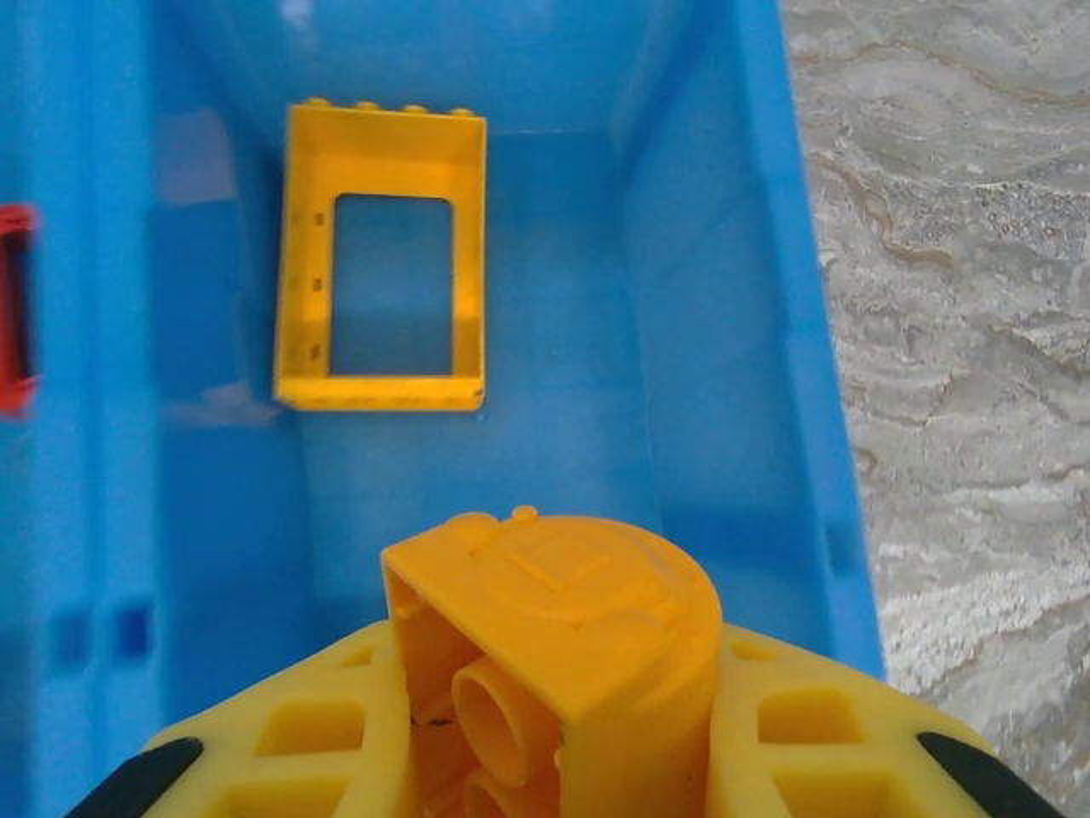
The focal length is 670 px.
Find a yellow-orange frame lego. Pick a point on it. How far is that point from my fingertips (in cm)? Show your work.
Where the fingertips would meet: pixel (554, 661), depth ≈ 9.3 cm
Yellow-orange frame lego: pixel (365, 149), depth ≈ 23.2 cm
Forward = object depth − fingertip depth = 23.2 − 9.3 = 13.9 cm
Right of the fingertips ≈ -6.5 cm
Down from the fingertips ≈ -12.7 cm
Total distance = √(forward² + right² + down²) = √(13.9² + (-6.5)² + (-12.7)²) = 19.9 cm
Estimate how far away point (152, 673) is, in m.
0.12
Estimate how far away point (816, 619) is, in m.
0.14
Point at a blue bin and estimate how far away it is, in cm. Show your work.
Location: (195, 532)
Opposite edges: (33, 409), (840, 409)
Apparent size = 840 − 33 = 807 px
True size ≈ 16.1 cm
Depth = focal length × true size / apparent size = 670 × 16.1 / 807 = 13.4 cm
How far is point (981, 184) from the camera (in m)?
0.28
